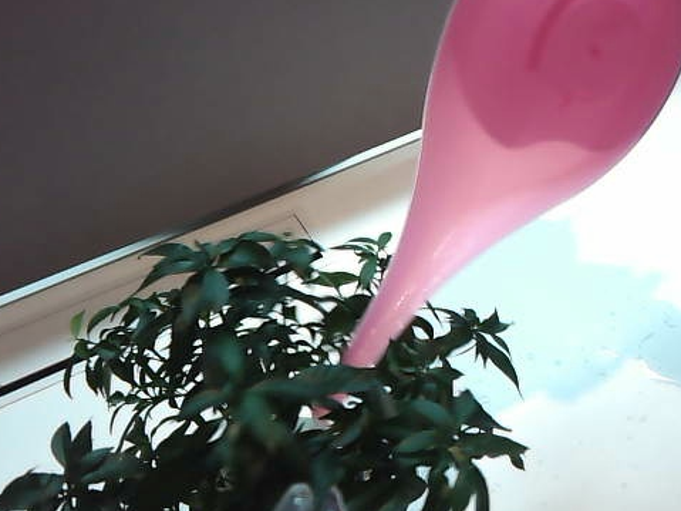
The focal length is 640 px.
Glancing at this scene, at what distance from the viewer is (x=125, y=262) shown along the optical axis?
81.4 centimetres

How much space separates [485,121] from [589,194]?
457 millimetres

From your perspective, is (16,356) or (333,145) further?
(333,145)

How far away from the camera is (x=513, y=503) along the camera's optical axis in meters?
0.507

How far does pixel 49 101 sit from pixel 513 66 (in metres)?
0.496

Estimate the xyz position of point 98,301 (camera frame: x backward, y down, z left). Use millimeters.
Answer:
(-771, 53, 280)

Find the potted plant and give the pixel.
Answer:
[252, 385]

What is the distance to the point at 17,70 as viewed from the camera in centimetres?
62.8

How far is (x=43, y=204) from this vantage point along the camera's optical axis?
723 mm

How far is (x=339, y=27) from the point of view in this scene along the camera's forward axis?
728 mm

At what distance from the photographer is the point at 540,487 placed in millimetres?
511

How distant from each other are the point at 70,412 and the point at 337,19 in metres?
0.498

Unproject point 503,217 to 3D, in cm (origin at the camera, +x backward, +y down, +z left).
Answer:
(-36.0, -2.2, -9.2)

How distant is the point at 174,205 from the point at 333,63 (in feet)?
0.835

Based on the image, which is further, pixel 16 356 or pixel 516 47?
pixel 16 356

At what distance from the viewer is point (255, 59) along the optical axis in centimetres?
71.3

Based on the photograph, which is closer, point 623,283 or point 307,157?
point 623,283

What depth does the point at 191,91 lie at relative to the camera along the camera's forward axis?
0.709m
